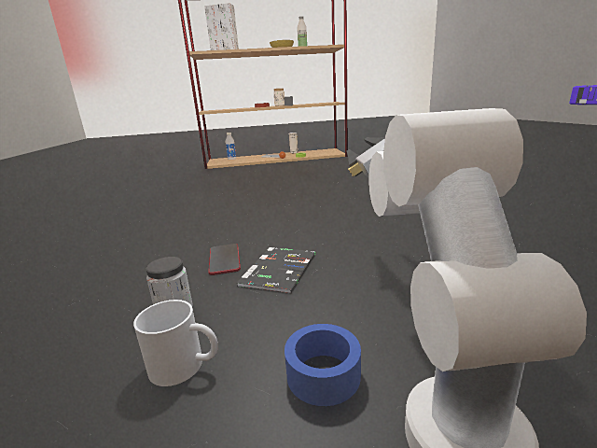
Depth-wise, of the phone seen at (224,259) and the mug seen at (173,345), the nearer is the mug.
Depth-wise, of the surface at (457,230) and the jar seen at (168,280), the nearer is the surface at (457,230).
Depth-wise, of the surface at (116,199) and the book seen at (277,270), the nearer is the book seen at (277,270).
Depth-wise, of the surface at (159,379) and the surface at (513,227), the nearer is the surface at (159,379).
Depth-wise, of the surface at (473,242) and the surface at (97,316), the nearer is the surface at (473,242).
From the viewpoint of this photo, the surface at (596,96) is 44.9cm away.
